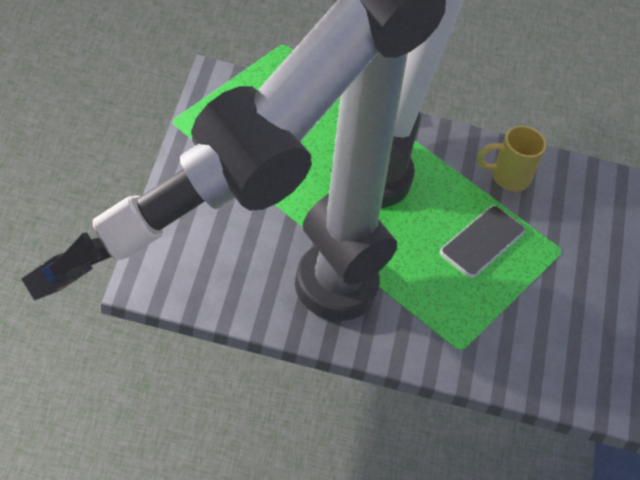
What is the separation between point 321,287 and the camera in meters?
1.951

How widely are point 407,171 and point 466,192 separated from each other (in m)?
0.109

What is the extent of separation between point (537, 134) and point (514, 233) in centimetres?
16.8

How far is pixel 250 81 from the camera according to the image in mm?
2227

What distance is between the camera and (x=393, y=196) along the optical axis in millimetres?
2085

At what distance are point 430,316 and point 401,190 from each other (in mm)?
217

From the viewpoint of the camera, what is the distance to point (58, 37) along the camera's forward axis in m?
3.122

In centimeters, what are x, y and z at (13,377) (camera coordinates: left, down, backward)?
(58.6, 26.3, -256.6)

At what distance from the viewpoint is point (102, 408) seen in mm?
2555

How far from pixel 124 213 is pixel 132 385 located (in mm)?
1167

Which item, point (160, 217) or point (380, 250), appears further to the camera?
point (380, 250)

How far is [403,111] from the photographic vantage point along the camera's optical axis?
6.427ft

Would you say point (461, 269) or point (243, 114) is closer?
point (243, 114)

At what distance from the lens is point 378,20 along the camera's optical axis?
145.1 centimetres

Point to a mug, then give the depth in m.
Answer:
[515,158], 2.113 m

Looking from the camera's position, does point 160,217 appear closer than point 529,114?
Yes

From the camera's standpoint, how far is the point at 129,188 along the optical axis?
288.5 centimetres

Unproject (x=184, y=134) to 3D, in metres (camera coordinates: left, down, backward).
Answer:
(0.216, -0.168, -2.138)
